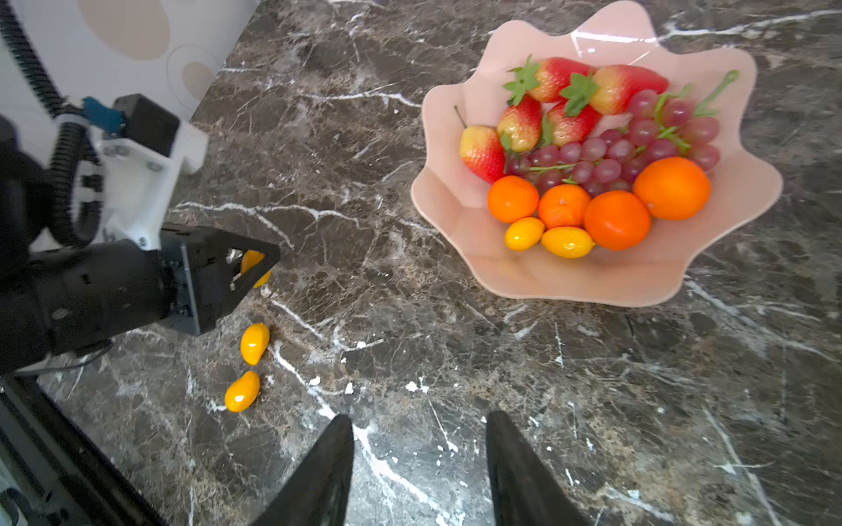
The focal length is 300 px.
### To push the pale pink fruit bowl at pixel column 636, row 276 off the nearer of the photo's left and right edges, which side of it do I poke, left or right?
left

### Would tapping the pale pink fruit bowl at pixel column 636, row 276 from the right move it closer to the middle of the image?
yes

